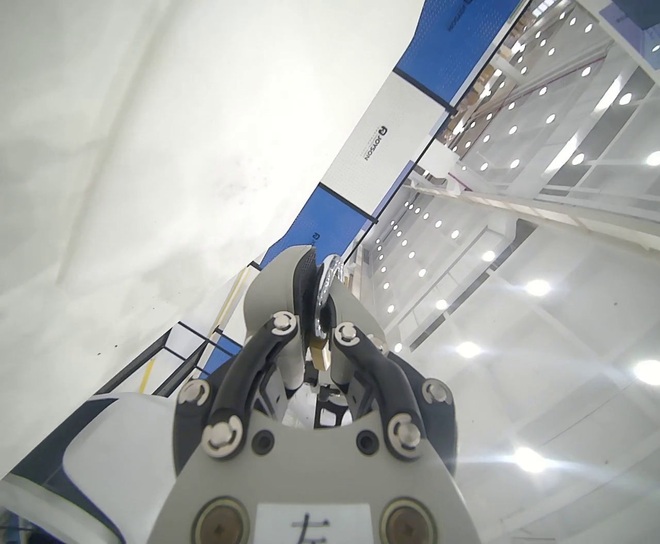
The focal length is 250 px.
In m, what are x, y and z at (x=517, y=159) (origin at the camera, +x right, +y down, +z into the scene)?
(4.976, -2.851, 5.991)

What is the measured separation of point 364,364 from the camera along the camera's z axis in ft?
0.269

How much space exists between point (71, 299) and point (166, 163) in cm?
9.2

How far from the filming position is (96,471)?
320 mm

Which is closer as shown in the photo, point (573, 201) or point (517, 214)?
point (573, 201)

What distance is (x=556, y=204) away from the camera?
15.081 feet

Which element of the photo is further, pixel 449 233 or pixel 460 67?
pixel 449 233

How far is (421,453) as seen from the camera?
0.057 metres

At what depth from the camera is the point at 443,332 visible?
6.222 m

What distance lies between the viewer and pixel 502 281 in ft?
18.160

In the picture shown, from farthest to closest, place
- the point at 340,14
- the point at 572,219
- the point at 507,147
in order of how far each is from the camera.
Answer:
the point at 507,147 > the point at 572,219 > the point at 340,14

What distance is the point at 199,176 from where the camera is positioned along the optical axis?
0.535 feet

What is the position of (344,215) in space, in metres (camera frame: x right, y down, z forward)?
(0.281, -0.686, 2.985)

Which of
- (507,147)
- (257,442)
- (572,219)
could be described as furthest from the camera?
(507,147)

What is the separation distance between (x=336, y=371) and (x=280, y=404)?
0.026 meters

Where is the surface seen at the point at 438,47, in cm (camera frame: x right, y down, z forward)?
(111.1, -213.1, 220.4)

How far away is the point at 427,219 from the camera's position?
8.194 metres

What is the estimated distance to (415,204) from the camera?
868.2cm

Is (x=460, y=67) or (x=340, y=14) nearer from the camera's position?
(x=340, y=14)

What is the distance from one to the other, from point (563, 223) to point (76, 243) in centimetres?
704.7

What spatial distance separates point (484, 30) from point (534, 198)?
4.793 metres

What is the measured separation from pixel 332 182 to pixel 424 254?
5782mm

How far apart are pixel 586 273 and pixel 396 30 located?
5.992 metres
